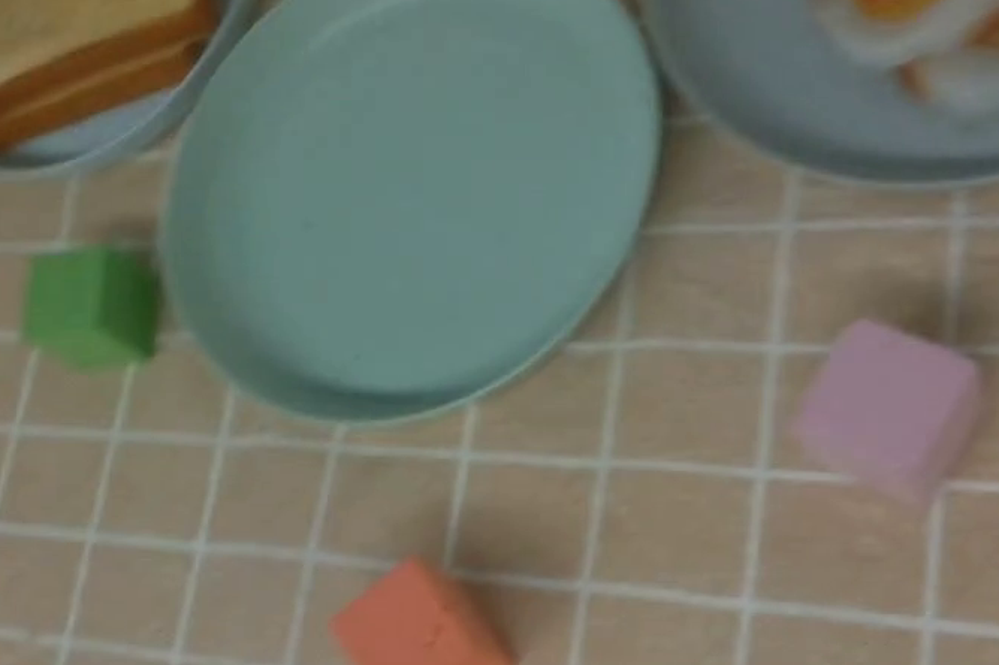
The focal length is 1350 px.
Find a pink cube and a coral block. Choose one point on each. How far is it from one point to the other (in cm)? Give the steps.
Pink cube: pixel (890, 407), depth ≈ 35.4 cm
Coral block: pixel (425, 649), depth ≈ 39.1 cm
Difference in the image plane ≈ 13.8 cm
Depth difference = 39.1 - 35.4 = 3.7 cm
Distance = sqrt(difference in the image plane^2 + depth difference^2) = sqrt(13.8^2 + 3.7^2) = 14.3 cm
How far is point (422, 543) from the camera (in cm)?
43.9
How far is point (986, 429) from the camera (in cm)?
37.5
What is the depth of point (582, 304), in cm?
43.3
